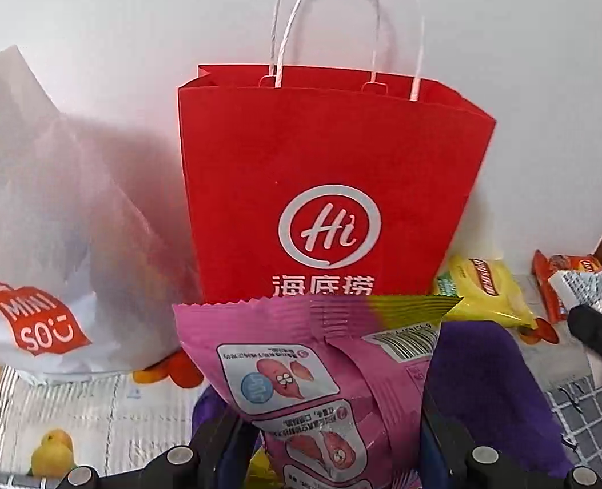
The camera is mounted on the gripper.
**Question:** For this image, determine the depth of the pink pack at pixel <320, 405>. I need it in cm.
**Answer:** About 8.3 cm.

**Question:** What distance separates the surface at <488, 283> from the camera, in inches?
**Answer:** About 16.4 in.

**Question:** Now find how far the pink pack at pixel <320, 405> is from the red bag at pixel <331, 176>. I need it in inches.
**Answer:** 7.7 in or so.

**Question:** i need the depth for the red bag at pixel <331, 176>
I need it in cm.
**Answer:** Looks like 25.5 cm.

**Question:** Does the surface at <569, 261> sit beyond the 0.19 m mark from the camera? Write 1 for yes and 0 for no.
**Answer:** 1

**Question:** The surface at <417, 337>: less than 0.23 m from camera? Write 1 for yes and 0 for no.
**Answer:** 1

